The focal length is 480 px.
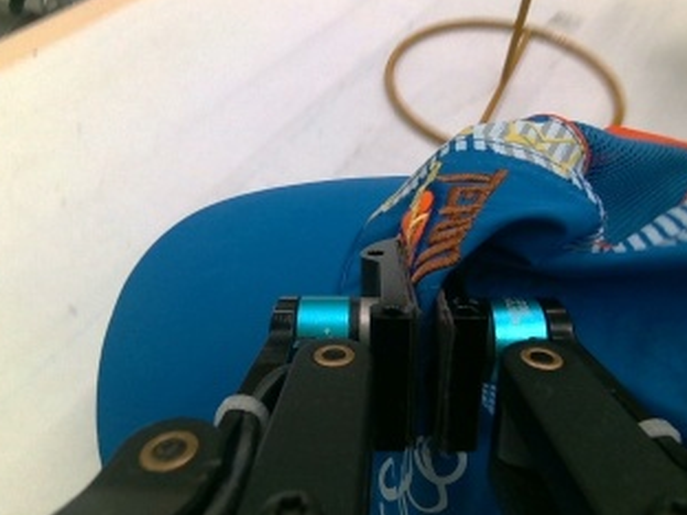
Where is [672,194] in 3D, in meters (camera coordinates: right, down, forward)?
(0.077, -0.015, 0.108)

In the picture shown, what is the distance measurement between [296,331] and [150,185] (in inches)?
8.36

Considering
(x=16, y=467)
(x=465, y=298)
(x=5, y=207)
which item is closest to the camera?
(x=465, y=298)

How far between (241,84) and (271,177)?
91 mm

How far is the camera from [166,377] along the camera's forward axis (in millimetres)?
192

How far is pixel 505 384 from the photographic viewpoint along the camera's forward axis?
71 millimetres

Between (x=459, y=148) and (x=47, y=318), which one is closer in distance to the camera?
(x=459, y=148)

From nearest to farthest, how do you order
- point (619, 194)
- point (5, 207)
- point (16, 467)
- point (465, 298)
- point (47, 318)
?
point (465, 298)
point (619, 194)
point (16, 467)
point (47, 318)
point (5, 207)

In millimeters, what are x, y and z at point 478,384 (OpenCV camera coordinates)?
(24, 23, 84)

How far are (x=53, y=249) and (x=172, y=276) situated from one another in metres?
0.071

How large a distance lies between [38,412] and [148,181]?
5.09 inches

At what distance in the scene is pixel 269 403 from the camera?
0.072m

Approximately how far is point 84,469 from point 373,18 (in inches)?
13.82

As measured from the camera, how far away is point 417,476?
0.308 feet

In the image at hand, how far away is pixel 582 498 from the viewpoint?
4.8 cm

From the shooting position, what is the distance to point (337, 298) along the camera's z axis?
9.1 centimetres

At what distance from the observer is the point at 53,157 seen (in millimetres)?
281

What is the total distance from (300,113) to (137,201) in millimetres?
113

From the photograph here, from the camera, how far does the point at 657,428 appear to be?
59 millimetres

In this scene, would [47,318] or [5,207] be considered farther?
[5,207]

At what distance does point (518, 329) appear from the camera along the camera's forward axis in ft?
0.270

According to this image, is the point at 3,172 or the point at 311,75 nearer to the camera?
the point at 3,172

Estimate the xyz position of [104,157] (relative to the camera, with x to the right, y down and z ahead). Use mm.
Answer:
(-138, -58, 282)
